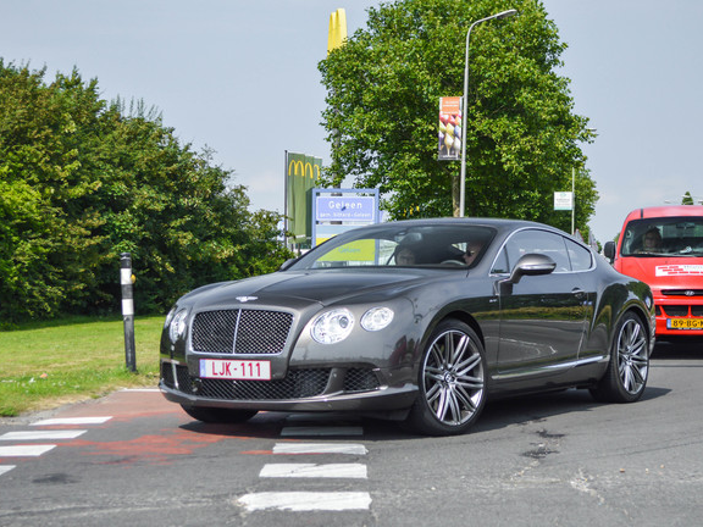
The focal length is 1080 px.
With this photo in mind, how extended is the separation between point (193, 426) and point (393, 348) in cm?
186

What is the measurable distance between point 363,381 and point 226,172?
3347 cm

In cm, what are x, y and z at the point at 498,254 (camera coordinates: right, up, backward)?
(108, 7, -792)

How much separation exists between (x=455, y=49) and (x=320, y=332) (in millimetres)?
39756

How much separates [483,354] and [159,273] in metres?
30.6

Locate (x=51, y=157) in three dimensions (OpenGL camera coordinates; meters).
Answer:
(-9.11, 3.21, -32.66)

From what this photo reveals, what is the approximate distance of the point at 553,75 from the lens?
46.7 m

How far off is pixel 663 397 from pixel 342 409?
4.11 metres

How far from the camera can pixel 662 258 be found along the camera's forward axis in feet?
48.0

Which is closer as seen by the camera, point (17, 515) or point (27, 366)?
point (17, 515)

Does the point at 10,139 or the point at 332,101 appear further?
the point at 332,101

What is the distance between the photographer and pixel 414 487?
535cm

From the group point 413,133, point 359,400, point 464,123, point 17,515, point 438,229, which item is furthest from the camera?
point 413,133

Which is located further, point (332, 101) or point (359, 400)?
point (332, 101)

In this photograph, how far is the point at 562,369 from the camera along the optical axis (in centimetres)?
831

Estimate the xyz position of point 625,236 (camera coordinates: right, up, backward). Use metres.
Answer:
(3.99, 0.40, -15.71)

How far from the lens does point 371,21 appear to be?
51044mm

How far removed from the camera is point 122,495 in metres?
5.15

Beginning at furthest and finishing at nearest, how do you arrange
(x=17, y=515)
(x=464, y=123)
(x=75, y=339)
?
1. (x=464, y=123)
2. (x=75, y=339)
3. (x=17, y=515)

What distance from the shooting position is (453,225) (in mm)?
8258

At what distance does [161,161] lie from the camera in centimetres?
3781

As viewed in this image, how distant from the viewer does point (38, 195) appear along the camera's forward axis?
3057 cm

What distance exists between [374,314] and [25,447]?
7.67 ft
